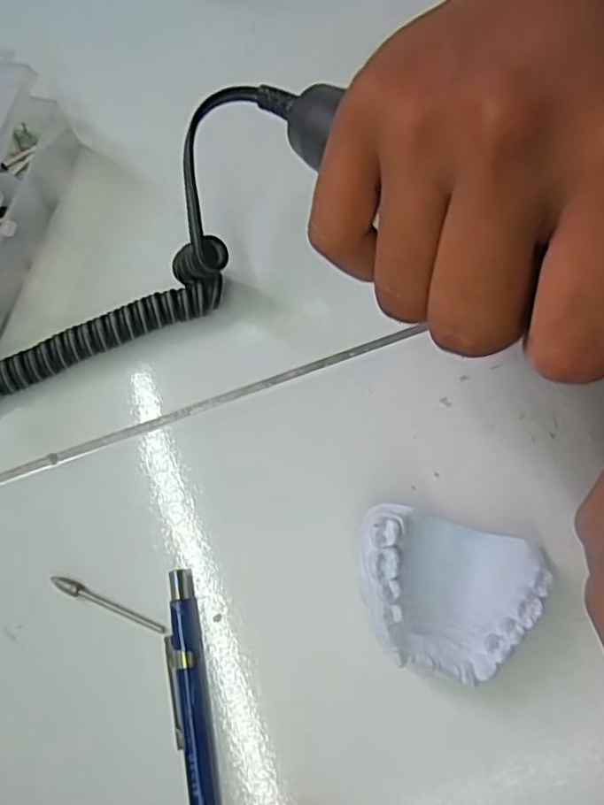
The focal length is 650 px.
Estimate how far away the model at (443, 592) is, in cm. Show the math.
Opposite edges: (358, 562), (542, 613)
True span ≈ 6.5 cm
Span in the image = √((542 − 358)² + (613 − 562)²) = 191 px
Distance = focal length × true span / span in the image = 650 × 6.5 / 191 = 22.1 cm
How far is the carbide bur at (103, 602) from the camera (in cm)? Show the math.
Opposite edges: (51, 577), (167, 635)
True span ≈ 4.7 cm
Span in the image = √((167 − 51)² + (635 − 577)²) = 130 px
Distance = focal length × true span / span in the image = 650 × 4.7 / 130 = 23.5 cm
